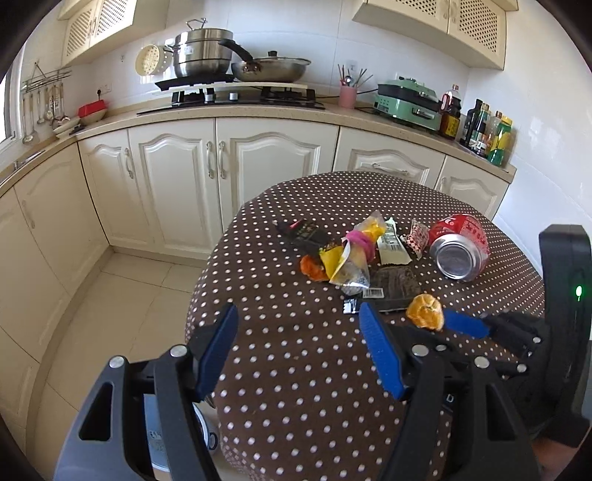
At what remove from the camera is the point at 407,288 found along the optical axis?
0.198 metres

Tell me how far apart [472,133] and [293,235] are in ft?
3.439

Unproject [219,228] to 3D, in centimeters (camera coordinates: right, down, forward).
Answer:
(-32.9, -8.0, 92.2)

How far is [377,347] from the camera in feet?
0.293

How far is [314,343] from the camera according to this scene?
0.157 metres

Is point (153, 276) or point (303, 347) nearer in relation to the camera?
point (303, 347)

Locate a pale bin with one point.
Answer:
[157,427]

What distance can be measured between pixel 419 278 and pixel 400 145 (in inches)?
23.56

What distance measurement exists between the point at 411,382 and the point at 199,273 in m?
1.172

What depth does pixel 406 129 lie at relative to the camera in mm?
618

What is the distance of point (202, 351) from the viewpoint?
0.247 feet

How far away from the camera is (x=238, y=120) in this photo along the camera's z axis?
0.630 metres

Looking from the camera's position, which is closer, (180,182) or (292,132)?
(292,132)

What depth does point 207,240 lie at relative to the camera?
0.971m

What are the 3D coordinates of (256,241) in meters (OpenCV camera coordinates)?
(-0.044, -0.006, 0.242)

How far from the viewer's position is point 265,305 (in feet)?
0.592
